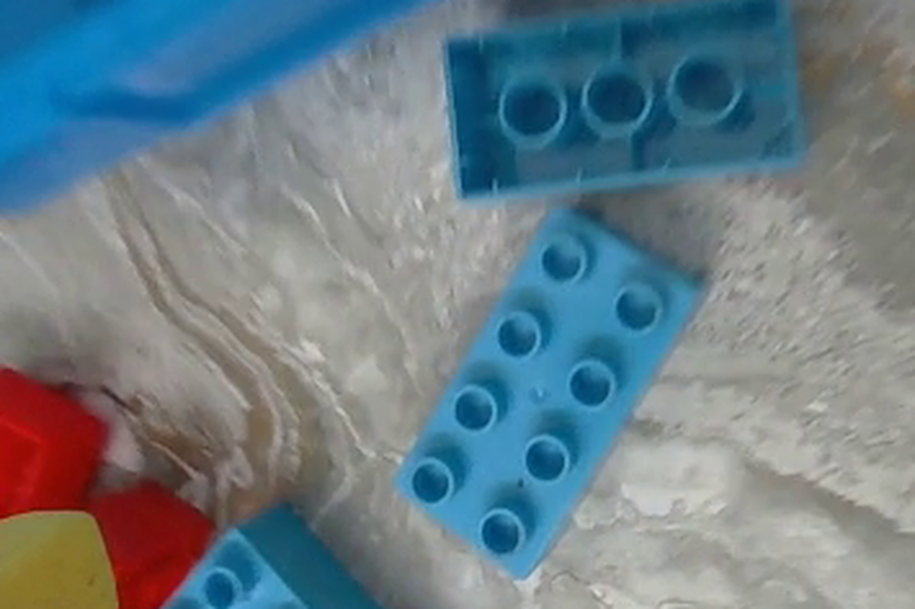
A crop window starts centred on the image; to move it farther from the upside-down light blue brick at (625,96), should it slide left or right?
Left.

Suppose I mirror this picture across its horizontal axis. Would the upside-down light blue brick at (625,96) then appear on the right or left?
Right.

